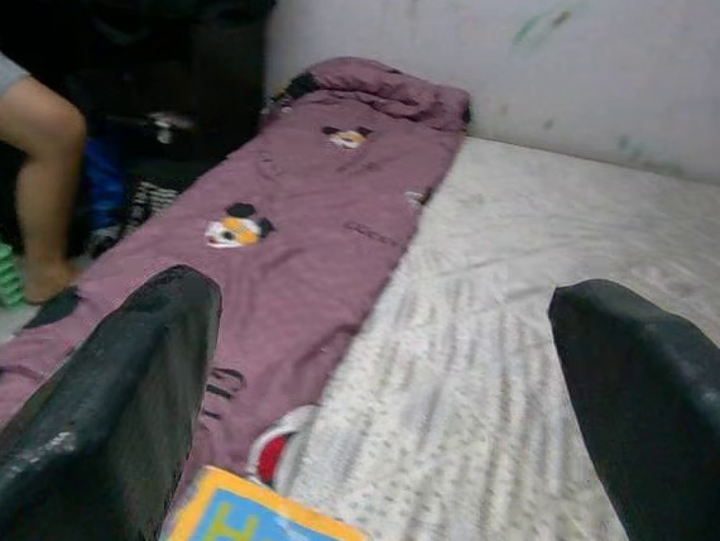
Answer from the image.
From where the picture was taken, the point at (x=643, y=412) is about 0.07 m away.
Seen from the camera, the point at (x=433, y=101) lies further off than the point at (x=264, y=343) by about 0.64 m.
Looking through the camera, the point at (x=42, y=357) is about 0.55 m away.
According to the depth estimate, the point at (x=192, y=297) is 0.08 m from the camera.
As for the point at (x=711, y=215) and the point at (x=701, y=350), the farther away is the point at (x=711, y=215).
